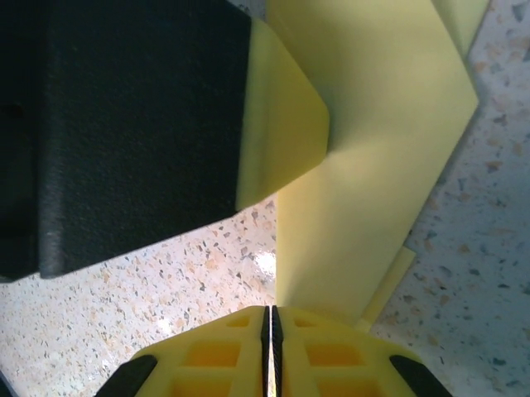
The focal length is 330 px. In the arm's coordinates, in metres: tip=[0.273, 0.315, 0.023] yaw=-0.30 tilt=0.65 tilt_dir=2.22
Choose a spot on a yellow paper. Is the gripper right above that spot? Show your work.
Yellow paper: at (382, 61)
Going straight down, the gripper lands at: (294, 304)
Offset right in the picture ≈ 0.026 m
Offset up in the picture ≈ 0.071 m
Picture right, in the arm's axes = (cos(yaw), sin(yaw)) = (cos(-0.30), sin(-0.30)) = (0.955, -0.296)
Picture up, in the arm's axes = (-sin(yaw), cos(yaw)) = (0.296, 0.955)
Move = offset right × picture right + offset up × picture up = 0.026 × (0.955, -0.296) + 0.071 × (0.296, 0.955) = (0.046, 0.060) m
New position = tip + move = (0.273, 0.315) + (0.046, 0.060) = (0.319, 0.375) m
Distance to move = √(0.046² + 0.060²) = 0.076 m
Lined up (within 0.02 m)? 0.076 ≥ 0.02, so no
